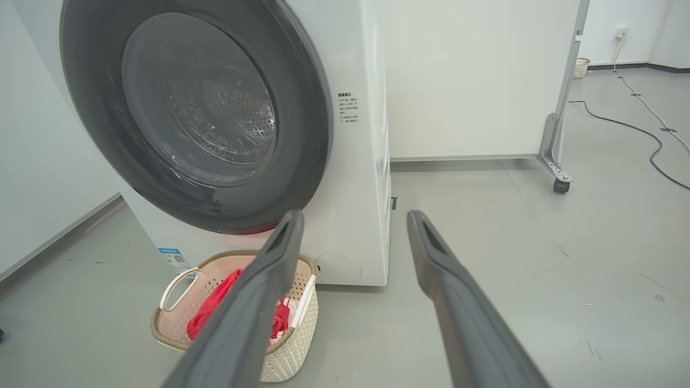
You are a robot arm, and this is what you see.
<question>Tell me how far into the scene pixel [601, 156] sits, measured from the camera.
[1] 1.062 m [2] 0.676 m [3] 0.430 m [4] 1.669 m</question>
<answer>[1]</answer>
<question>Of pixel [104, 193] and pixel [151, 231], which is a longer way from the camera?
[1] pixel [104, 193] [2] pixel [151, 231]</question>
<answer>[1]</answer>
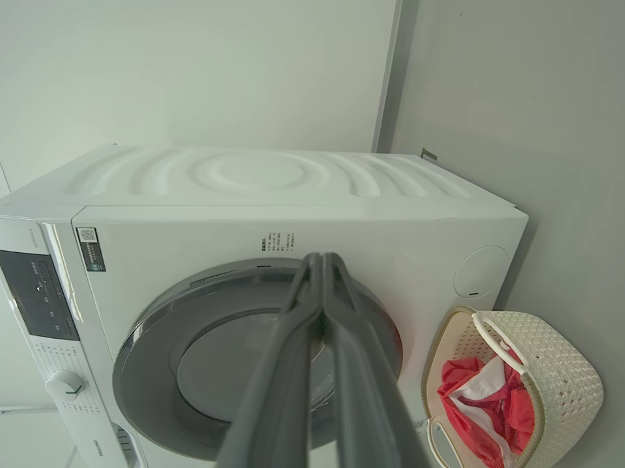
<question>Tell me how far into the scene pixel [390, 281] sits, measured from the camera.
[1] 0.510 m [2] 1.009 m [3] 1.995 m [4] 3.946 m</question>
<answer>[1]</answer>
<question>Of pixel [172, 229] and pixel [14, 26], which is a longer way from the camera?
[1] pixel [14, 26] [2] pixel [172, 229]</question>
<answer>[1]</answer>
